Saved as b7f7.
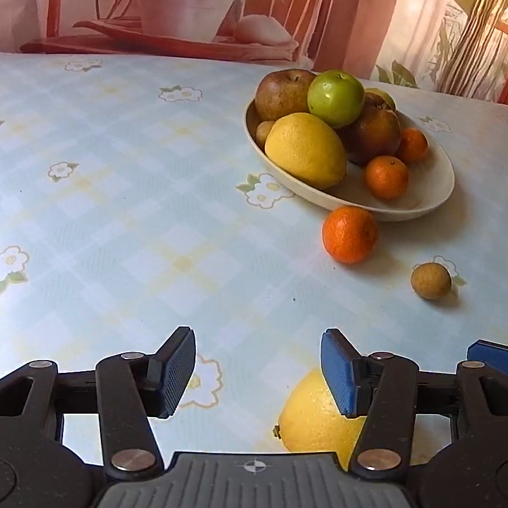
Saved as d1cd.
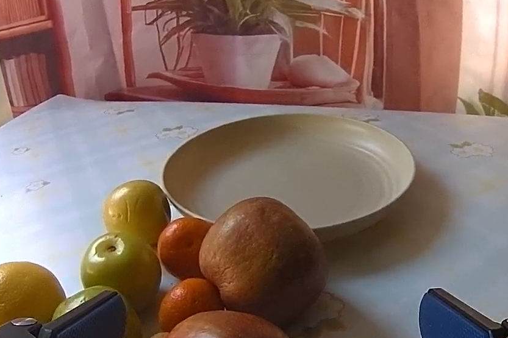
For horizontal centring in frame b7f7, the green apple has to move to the left.
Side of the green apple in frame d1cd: left.
